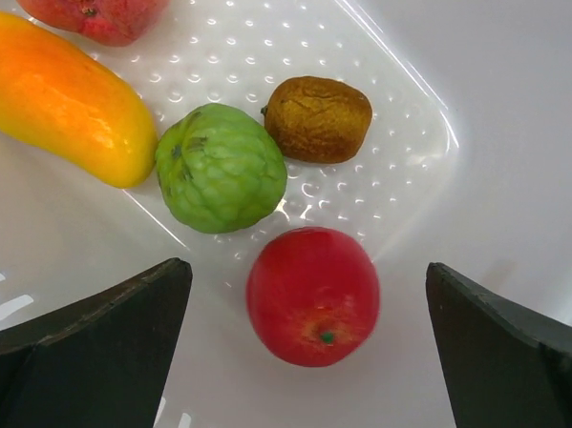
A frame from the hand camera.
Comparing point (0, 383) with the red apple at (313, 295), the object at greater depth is the red apple at (313, 295).
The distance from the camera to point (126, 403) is 106 mm.
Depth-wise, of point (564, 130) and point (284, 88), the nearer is point (564, 130).
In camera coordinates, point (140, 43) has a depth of 277 mm.
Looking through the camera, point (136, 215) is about 279 mm away.
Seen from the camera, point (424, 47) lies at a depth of 279 mm.
